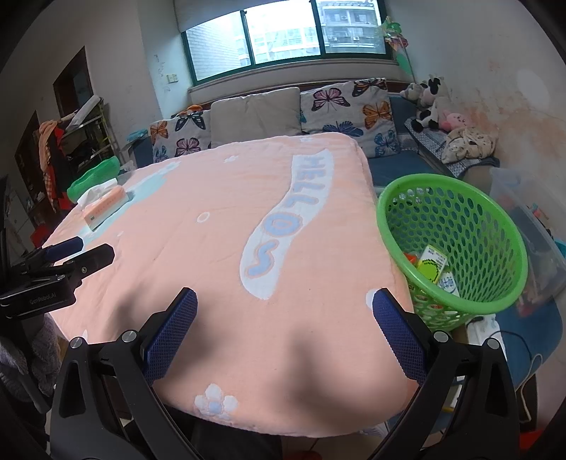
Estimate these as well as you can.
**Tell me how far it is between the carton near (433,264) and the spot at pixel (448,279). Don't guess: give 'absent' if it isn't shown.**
3.2 inches

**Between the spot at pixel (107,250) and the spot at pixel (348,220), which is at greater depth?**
the spot at pixel (348,220)

